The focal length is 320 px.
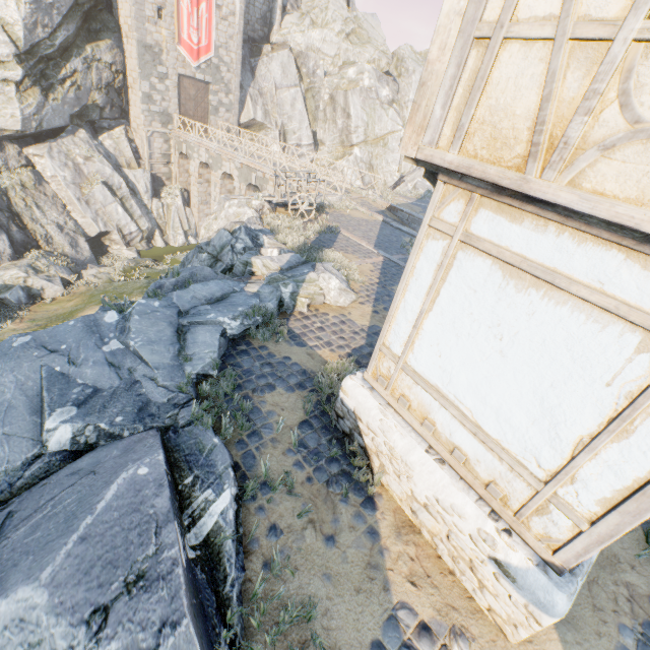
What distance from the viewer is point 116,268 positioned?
21.6 metres

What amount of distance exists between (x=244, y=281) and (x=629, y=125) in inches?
306

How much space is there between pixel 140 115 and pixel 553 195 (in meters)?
31.9

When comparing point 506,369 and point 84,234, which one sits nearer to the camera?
point 506,369

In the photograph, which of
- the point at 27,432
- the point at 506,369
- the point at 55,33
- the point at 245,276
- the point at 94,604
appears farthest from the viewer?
the point at 55,33

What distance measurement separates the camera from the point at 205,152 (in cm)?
2569

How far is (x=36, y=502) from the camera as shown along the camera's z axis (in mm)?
3023

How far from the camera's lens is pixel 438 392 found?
3.96 metres

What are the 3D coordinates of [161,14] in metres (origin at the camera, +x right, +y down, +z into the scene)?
(-11.74, -22.35, 23.41)

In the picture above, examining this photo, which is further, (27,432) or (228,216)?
(228,216)

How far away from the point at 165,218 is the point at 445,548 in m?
31.1

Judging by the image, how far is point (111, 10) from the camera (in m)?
23.2

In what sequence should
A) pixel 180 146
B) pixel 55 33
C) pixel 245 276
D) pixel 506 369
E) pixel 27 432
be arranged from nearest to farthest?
pixel 506 369, pixel 27 432, pixel 245 276, pixel 55 33, pixel 180 146

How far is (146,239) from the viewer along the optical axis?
87.8 feet

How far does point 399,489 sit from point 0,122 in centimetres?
2915

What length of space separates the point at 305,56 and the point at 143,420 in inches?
1636

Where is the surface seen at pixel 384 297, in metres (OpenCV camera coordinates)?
(1.79, -0.84, 9.78)

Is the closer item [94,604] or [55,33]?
[94,604]

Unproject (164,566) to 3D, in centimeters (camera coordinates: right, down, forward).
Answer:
(-124, 186, 250)

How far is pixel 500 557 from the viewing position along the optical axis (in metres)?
3.38

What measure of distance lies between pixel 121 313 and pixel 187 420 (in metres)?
3.36

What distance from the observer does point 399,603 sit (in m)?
3.55

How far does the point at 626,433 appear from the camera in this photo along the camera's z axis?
2588mm
